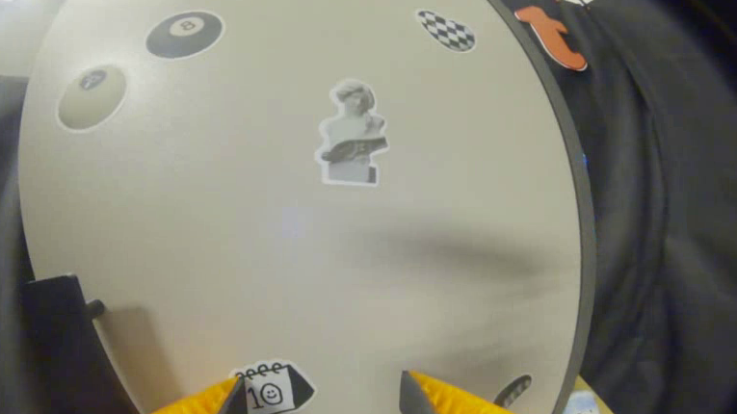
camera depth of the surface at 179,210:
122 mm
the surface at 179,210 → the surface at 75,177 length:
61 mm
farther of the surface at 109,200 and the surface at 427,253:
the surface at 427,253
